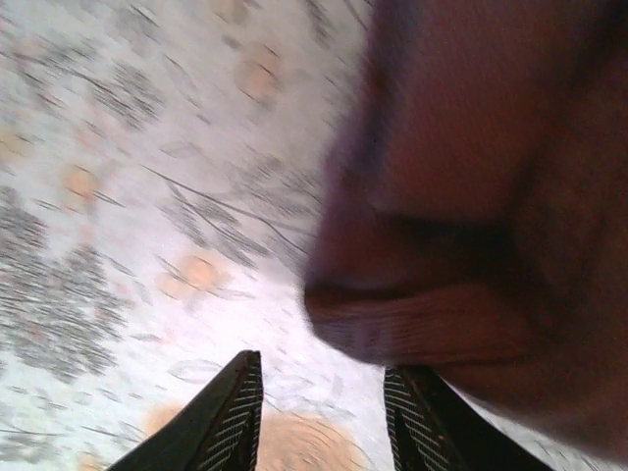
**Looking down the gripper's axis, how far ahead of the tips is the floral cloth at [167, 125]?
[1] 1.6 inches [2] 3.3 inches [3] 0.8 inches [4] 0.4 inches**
[1]

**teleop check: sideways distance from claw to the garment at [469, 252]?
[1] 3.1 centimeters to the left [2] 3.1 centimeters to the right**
[2]

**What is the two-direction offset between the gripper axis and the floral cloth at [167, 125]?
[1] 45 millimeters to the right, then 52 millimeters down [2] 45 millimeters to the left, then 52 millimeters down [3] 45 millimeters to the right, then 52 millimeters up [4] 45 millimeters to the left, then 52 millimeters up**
[4]

